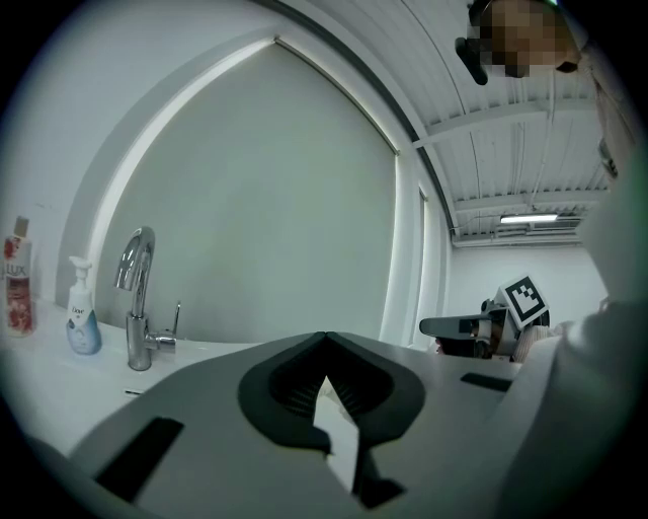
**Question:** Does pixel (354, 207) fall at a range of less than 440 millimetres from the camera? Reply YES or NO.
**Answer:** NO

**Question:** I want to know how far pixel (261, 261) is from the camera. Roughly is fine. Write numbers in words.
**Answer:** five hundred twenty-six millimetres

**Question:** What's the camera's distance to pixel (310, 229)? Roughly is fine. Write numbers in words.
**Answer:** six hundred seventy-two millimetres

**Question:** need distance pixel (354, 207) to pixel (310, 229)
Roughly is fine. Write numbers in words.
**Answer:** three hundred seventy-six millimetres

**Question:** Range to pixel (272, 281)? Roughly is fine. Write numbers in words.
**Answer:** five hundred fifty-three millimetres

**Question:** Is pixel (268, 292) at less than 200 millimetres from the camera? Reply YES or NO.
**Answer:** NO

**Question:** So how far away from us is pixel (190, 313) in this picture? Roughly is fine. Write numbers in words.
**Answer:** three hundred sixty-two millimetres

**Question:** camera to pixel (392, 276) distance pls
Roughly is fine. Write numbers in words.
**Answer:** one thousand one hundred sixty-six millimetres

